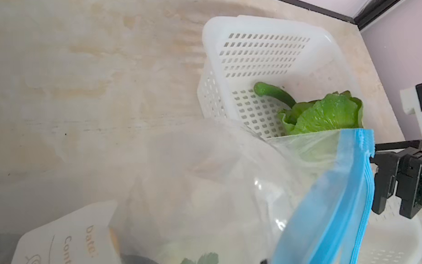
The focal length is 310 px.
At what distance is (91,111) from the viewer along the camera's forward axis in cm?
35.9

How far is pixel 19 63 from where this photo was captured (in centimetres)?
34.4

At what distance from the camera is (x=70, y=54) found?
37.0cm

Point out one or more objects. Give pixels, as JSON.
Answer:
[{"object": "zipper", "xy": [328, 221]}]

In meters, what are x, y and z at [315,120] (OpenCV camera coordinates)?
(0.145, -0.015, 0.398)

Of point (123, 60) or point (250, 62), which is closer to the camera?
point (123, 60)

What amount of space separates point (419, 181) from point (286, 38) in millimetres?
251

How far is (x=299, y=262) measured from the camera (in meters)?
0.083

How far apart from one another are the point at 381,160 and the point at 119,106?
303 millimetres

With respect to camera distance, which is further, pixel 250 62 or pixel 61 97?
pixel 250 62

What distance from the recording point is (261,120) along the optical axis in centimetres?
46.4

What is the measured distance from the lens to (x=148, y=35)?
42.6 cm

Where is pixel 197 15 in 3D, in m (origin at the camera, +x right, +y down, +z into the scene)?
(-0.017, -0.172, 0.483)

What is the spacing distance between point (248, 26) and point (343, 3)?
533mm

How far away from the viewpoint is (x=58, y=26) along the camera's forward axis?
37.5 centimetres

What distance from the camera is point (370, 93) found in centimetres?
67.3

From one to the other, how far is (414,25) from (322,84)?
0.443 meters

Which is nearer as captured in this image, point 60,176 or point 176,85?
point 60,176
